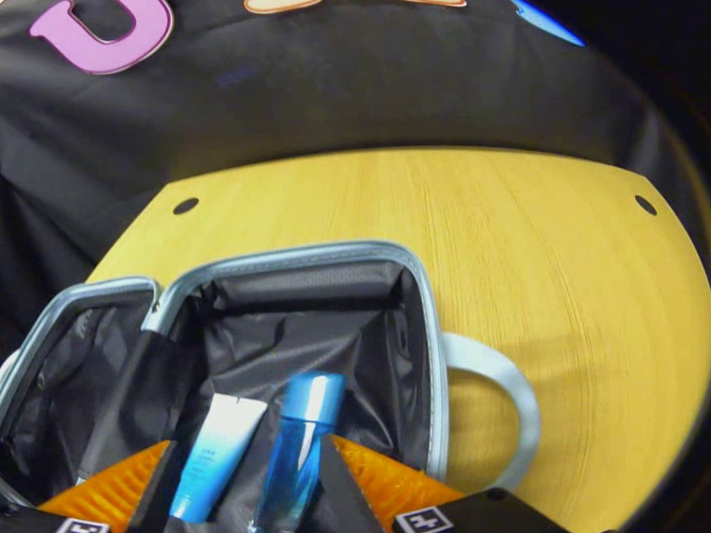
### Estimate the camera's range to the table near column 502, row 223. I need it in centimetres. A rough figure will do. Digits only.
40

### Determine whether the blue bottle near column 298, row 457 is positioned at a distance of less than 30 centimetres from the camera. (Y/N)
Y.

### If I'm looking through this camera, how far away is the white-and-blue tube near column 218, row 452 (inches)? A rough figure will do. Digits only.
7

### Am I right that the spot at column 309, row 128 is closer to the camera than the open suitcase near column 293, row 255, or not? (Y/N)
N.

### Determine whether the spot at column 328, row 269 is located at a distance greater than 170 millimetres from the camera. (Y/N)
Y.

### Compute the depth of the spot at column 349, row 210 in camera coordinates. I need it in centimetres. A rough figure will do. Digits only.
44

